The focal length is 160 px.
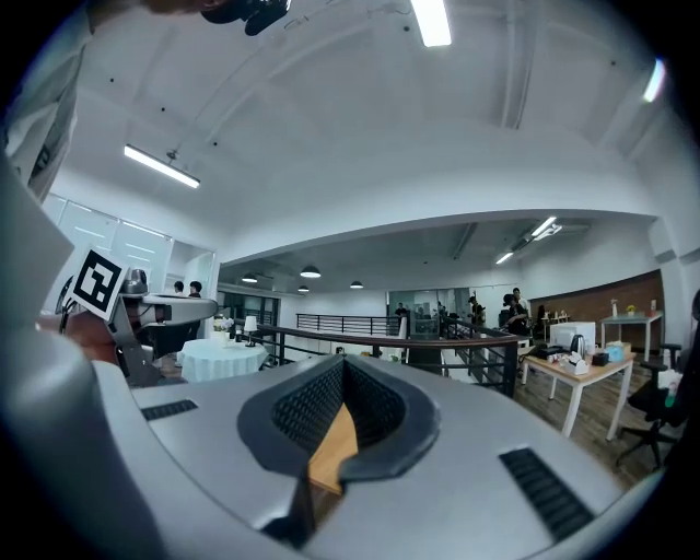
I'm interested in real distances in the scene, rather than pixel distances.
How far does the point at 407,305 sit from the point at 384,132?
5.677 metres

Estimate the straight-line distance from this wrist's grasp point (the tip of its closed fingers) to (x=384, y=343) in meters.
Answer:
1.555

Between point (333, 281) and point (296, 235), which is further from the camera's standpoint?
point (333, 281)

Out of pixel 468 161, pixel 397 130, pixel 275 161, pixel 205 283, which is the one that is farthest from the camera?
pixel 205 283

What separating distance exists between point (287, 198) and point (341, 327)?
569.2cm

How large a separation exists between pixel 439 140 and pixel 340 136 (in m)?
1.407

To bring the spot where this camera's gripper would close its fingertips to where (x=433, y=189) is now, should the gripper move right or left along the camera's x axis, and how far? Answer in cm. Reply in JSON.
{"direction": "right", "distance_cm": 94.2}

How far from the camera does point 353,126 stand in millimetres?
1913

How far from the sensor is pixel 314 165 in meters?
2.378

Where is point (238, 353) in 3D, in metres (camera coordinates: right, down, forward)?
(-1.135, 0.822, 1.483)

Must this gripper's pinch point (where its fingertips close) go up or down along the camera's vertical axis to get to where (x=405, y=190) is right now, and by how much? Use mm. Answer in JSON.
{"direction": "up", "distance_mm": 1011}

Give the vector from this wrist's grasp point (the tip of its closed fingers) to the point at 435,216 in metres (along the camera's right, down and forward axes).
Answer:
(0.893, -0.651, 1.365)

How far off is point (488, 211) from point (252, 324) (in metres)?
2.913

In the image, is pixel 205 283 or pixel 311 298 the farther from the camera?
pixel 311 298

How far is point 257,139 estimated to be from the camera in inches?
79.29

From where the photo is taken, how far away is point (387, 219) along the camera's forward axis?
1691 mm

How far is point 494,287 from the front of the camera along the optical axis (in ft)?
15.599

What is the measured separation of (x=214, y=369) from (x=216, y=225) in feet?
10.491

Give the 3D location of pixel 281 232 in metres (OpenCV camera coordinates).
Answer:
(-0.992, -0.675, 2.408)

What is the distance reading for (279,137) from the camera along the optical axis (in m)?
2.043

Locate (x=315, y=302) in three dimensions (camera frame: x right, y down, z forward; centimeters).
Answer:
(-138.3, 117.4, 732.3)

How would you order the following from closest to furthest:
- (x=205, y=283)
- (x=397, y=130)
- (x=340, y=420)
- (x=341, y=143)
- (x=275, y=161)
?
1. (x=340, y=420)
2. (x=397, y=130)
3. (x=341, y=143)
4. (x=275, y=161)
5. (x=205, y=283)

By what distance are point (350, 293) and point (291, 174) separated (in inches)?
202.05

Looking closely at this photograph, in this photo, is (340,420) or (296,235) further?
(296,235)

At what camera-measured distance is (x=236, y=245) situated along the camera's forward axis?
3011 millimetres

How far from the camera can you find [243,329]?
2050mm

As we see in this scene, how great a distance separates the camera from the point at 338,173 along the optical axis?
7.072ft
